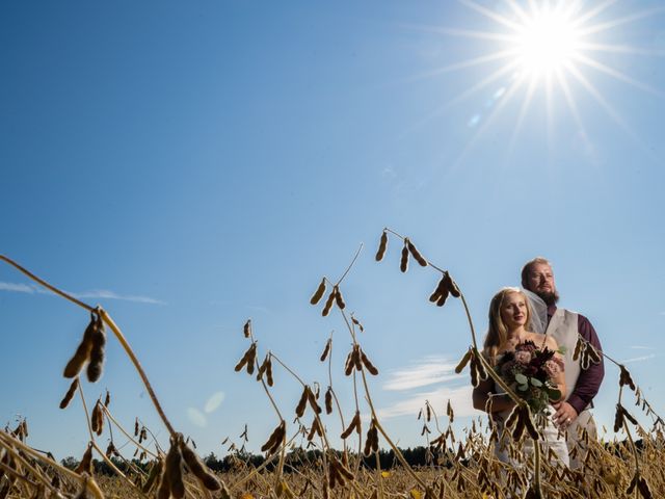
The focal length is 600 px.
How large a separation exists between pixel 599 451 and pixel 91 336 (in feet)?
11.5

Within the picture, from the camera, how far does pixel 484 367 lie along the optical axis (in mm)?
1398

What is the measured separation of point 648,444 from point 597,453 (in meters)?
0.90

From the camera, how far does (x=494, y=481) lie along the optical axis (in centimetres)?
275

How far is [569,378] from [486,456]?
11.3ft

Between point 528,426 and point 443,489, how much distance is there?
1276 mm

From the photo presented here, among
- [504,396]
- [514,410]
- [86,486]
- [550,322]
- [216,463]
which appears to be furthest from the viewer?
[216,463]

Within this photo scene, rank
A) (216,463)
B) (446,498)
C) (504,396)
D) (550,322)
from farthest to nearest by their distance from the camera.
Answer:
1. (216,463)
2. (550,322)
3. (504,396)
4. (446,498)

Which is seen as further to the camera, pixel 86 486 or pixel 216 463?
pixel 216 463

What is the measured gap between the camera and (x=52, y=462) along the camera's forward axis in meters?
0.92

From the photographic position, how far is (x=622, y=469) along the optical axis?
11.1ft

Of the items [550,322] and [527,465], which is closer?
[527,465]

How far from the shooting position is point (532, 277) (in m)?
6.89

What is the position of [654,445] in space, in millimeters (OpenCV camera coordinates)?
(2395, 1459, 4496)

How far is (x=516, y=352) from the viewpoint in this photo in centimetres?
549

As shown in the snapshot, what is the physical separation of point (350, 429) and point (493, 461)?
137 centimetres

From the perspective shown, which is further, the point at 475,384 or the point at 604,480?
the point at 604,480

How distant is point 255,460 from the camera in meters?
11.7

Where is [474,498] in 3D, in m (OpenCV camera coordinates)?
(0.68, 1.20, 2.91)

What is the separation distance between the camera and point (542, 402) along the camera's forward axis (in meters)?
4.91

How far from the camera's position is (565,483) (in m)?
2.77

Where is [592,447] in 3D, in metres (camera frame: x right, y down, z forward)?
(1.51, 1.15, 3.50)

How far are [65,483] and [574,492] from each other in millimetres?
2180
